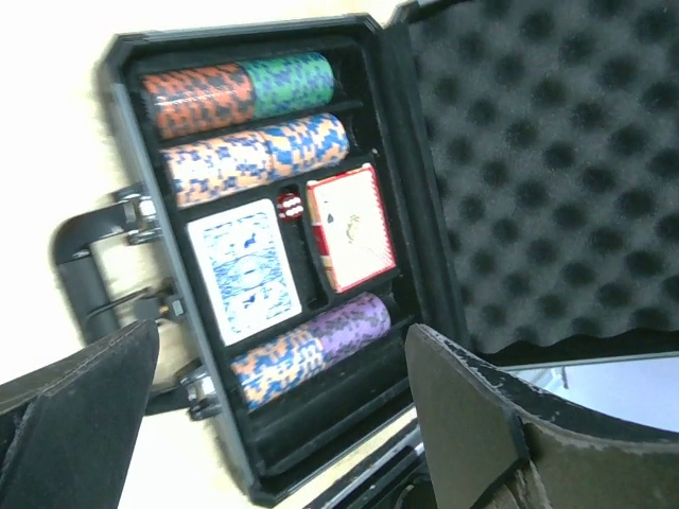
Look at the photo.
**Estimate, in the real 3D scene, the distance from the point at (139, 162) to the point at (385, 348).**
10.2 inches.

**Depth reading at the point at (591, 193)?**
15.2 inches.

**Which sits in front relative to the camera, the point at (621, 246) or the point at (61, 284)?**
The point at (61, 284).

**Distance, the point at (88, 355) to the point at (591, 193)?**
15.4 inches.

